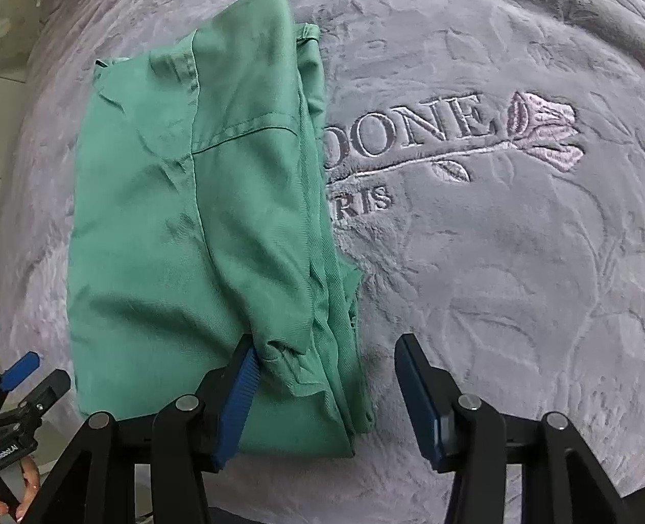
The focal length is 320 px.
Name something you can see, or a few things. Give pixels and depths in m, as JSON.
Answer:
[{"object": "folded green garment", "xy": [192, 232], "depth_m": 0.148}, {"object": "lilac bedspread", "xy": [564, 272], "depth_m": 0.109}]

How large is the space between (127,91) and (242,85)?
5.55 inches

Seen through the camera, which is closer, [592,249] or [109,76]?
[592,249]

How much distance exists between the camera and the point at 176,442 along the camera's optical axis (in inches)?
2.33

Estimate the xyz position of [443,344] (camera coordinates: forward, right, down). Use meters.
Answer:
(0.130, 0.054, 0.037)

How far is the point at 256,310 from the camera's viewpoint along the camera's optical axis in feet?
0.39

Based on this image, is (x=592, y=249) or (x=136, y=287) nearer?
(x=592, y=249)

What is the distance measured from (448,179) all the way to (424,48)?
3.35 inches

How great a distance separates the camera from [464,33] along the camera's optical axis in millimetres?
134

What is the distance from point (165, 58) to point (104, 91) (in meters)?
0.09

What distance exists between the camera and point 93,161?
0.674 ft

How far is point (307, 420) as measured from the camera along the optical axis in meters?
0.12

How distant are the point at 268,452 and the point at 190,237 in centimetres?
11.4

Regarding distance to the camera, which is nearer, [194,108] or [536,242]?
[536,242]

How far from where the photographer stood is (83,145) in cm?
21.8

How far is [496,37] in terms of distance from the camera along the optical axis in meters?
0.13

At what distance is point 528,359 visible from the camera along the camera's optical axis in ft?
0.37

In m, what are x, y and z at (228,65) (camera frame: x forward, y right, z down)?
(0.152, -0.056, -0.115)
